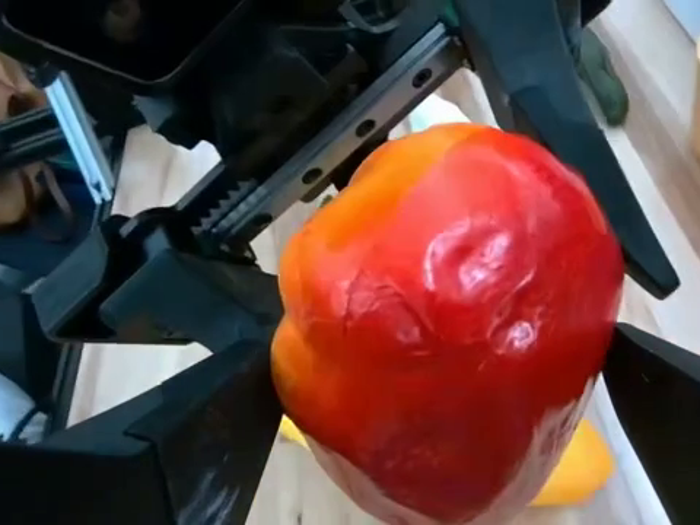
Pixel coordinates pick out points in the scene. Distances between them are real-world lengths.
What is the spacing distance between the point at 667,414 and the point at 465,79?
1.410 feet

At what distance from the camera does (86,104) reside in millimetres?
562

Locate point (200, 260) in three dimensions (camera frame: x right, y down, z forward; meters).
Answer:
(-0.038, 0.000, 0.126)

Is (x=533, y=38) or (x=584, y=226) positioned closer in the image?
(x=584, y=226)

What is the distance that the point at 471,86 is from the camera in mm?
444

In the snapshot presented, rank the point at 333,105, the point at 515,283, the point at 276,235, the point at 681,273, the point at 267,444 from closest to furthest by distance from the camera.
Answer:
the point at 515,283 < the point at 267,444 < the point at 333,105 < the point at 681,273 < the point at 276,235

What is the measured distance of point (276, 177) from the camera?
5.31 inches

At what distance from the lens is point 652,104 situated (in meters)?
0.36

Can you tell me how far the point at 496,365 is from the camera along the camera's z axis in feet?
0.22

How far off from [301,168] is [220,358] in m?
0.06

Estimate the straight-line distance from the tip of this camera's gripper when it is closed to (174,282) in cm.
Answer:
6.8

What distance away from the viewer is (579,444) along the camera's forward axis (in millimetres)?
229

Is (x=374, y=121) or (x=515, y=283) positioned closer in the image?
(x=515, y=283)

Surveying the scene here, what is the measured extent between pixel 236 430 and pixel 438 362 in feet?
0.12

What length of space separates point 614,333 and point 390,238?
5.7cm

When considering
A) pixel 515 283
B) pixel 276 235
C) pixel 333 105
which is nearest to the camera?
pixel 515 283

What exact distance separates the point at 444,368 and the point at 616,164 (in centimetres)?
5.7

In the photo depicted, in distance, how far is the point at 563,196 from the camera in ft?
0.24

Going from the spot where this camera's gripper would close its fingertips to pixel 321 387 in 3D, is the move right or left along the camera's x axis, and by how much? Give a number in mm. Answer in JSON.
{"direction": "left", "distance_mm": 27}

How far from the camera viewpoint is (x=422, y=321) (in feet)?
0.22

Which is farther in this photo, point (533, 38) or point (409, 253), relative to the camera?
point (533, 38)

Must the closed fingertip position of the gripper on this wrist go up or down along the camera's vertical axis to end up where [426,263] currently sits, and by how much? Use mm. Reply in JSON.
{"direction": "up", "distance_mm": 19}

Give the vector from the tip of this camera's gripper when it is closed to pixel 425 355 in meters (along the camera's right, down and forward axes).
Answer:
(-0.012, -0.006, -0.038)

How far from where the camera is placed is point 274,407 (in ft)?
0.32

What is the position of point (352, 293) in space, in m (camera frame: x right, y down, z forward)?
(0.001, 0.005, 0.072)

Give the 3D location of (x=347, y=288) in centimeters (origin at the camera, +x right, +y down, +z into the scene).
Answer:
(0.0, 0.4, 7.3)
